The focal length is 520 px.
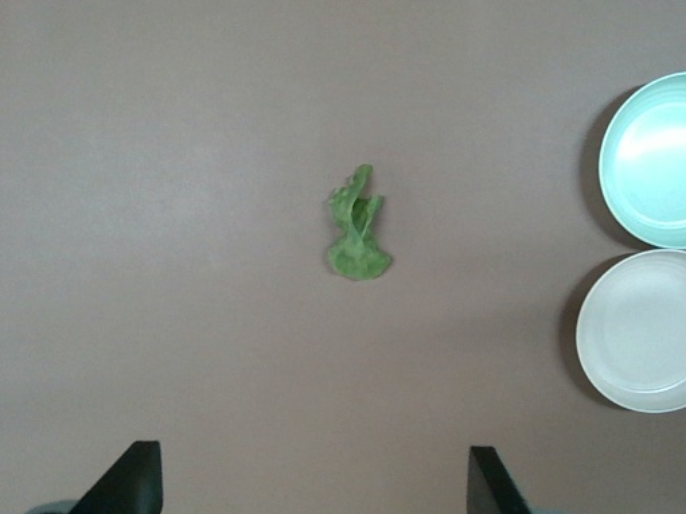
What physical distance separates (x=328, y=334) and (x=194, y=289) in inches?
6.78

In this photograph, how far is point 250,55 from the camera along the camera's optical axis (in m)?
0.61

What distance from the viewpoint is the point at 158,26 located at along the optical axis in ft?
2.00

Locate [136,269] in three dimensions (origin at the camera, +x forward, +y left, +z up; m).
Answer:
(0.633, 0.250, -0.016)

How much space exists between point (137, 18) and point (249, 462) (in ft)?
1.80

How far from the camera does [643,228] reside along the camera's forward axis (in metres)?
0.60

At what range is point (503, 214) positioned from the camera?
2.037ft

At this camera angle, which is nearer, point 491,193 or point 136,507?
point 136,507

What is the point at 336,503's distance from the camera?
654 millimetres

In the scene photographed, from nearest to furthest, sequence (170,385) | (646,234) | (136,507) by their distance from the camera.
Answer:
(136,507) → (646,234) → (170,385)

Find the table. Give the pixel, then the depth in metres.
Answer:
(315, 464), 0.650 metres

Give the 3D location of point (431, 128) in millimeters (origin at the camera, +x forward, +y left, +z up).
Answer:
(614, -103, 150)

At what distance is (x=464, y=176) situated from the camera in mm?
618

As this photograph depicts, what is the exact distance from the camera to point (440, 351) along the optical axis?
636mm

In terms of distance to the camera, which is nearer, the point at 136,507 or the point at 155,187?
the point at 136,507

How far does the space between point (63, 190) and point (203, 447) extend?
0.36 metres

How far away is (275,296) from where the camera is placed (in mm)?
634

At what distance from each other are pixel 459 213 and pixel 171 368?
39.9 cm
